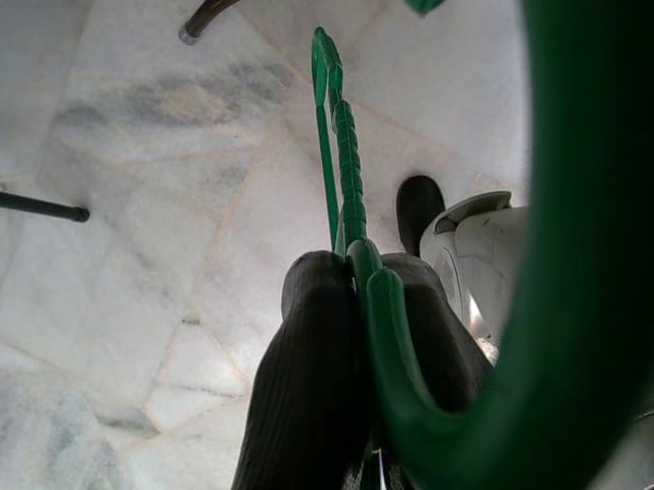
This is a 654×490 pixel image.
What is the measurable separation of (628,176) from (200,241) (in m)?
0.654

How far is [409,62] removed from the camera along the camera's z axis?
57.3cm

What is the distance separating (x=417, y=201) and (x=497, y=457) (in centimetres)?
55.6

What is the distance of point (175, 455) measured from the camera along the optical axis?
75.3cm

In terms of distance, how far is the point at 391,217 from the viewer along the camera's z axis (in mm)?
618

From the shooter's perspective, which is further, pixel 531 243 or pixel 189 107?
pixel 189 107

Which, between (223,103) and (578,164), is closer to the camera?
(578,164)

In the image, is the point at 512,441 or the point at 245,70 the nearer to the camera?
the point at 512,441

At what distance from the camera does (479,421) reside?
0.066 meters

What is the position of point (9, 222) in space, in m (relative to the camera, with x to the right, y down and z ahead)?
(-0.552, -0.037, 0.711)

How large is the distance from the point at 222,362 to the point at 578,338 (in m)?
0.702

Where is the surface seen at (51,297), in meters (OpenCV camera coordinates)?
(-0.491, 0.095, 0.728)

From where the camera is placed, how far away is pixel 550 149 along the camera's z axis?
7.7cm

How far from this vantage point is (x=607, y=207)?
64mm

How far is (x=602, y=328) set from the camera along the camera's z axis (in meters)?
0.061

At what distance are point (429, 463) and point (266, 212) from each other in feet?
1.945

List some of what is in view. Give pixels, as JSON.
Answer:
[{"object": "green plastic hanger", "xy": [353, 204]}]

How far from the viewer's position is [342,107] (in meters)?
0.129
